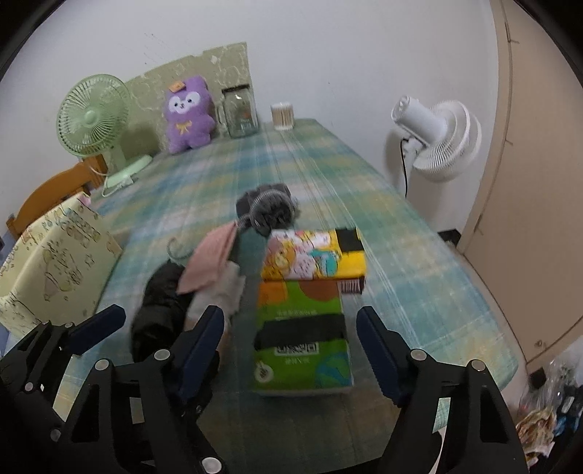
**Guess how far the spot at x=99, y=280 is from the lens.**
About 0.179 m from the camera.

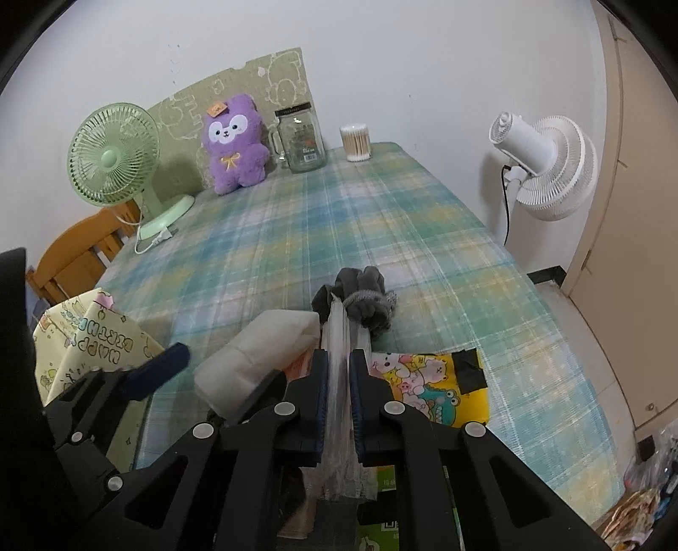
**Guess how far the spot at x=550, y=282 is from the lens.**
About 0.984 m from the camera.

